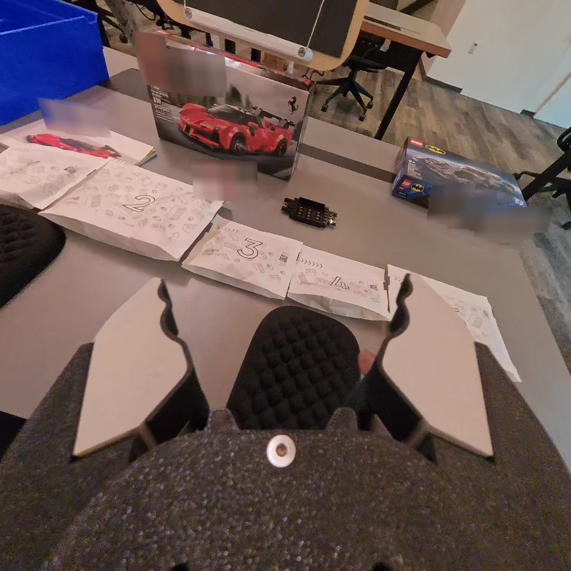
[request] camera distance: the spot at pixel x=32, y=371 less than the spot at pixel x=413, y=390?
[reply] no
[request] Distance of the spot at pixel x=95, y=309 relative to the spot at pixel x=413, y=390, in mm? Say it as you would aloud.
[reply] three hundred sixteen millimetres
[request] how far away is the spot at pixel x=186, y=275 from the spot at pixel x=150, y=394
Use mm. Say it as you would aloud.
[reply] two hundred sixty-five millimetres
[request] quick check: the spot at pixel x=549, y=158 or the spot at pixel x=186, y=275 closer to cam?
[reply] the spot at pixel x=186, y=275
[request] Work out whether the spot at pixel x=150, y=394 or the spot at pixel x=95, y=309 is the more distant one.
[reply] the spot at pixel x=95, y=309
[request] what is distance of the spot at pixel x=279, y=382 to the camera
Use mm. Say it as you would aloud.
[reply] two hundred forty-two millimetres
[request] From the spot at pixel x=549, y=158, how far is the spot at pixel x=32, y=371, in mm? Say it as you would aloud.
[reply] four thousand three hundred seventy-three millimetres
